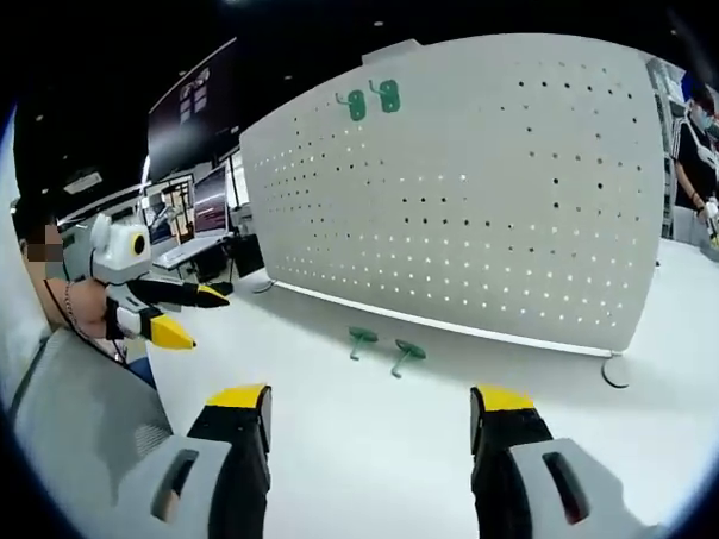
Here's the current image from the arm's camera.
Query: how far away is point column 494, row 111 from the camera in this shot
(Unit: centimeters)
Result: about 19.3 cm
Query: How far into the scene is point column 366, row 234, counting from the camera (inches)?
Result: about 14.2 in
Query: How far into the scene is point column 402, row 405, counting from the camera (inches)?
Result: about 9.0 in
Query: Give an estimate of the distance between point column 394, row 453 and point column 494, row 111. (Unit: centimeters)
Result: about 34.2 cm
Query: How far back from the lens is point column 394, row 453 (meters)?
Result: about 0.175 m
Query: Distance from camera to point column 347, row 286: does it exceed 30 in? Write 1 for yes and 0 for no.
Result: 0
